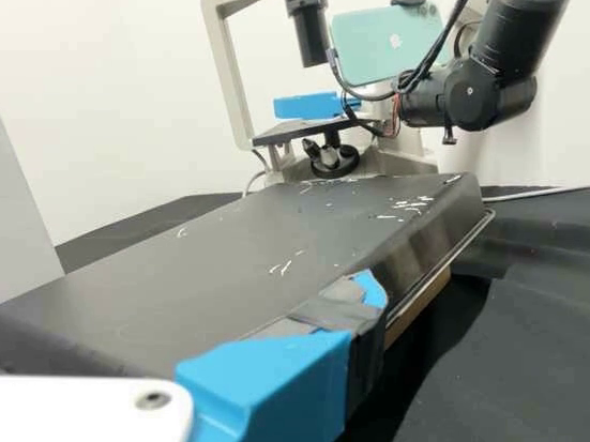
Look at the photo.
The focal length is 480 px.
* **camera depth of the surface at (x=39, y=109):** 106.9 centimetres
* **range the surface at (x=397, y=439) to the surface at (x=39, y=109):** 106.3 centimetres
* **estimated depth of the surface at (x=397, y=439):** 29.6 centimetres
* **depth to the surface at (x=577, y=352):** 33.3 centimetres
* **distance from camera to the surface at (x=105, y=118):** 117.8 centimetres
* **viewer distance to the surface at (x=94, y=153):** 116.4 centimetres
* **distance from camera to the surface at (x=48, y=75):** 108.1 centimetres
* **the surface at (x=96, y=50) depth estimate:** 115.7 centimetres
